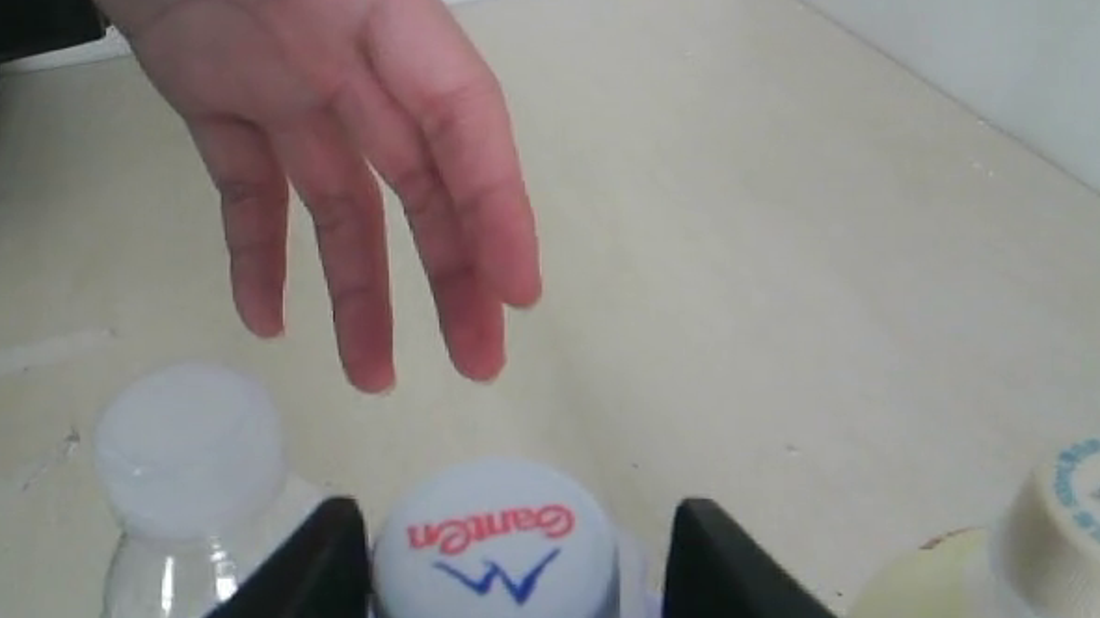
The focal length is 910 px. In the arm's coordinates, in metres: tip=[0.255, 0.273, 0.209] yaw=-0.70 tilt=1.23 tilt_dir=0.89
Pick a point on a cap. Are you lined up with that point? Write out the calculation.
Cap: pixel (496, 589)
Where the gripper would land if it went straight down: (523, 562)
Error right in the picture: about -0.003 m
Error up in the picture: about -0.007 m
Picture right, in the arm's axes = (cos(yaw), sin(yaw)) = (cos(-0.70), sin(-0.70)) = (0.765, -0.644)
Picture up, in the arm's axes = (-sin(yaw), cos(yaw)) = (0.644, 0.765)
Move = error right * picture right + error up * picture up = -0.003 * (0.765, -0.644) + (-0.007) * (0.644, 0.765) = (-0.007, -0.003) m
Target = tip + move = (0.255, 0.273) + (-0.007, -0.003) = (0.248, 0.270) m
Distance to move = sqrt((-0.007)^2 + (-0.003)^2) = 0.008 m
Lined up (within 0.02 m)? 0.008 < 0.02, so yes
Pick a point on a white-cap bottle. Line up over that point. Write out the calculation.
White-cap bottle: pixel (187, 449)
Where the gripper would land if it went straight down: (523, 562)
Error right in the picture: about -0.062 m
Error up in the picture: about 0.041 m
Picture right, in the arm's axes = (cos(yaw), sin(yaw)) = (cos(-0.70), sin(-0.70)) = (0.765, -0.644)
Picture up, in the arm's axes = (-sin(yaw), cos(yaw)) = (0.644, 0.765)
Move = error right * picture right + error up * picture up = -0.062 * (0.765, -0.644) + 0.041 * (0.644, 0.765) = (-0.021, 0.071) m
Target = tip + move = (0.255, 0.273) + (-0.021, 0.071) = (0.234, 0.344) m
Distance to move = sqrt((-0.021)^2 + 0.071^2) = 0.074 m
Lined up before the move (within 0.02 m)? 0.074 >= 0.02, so no
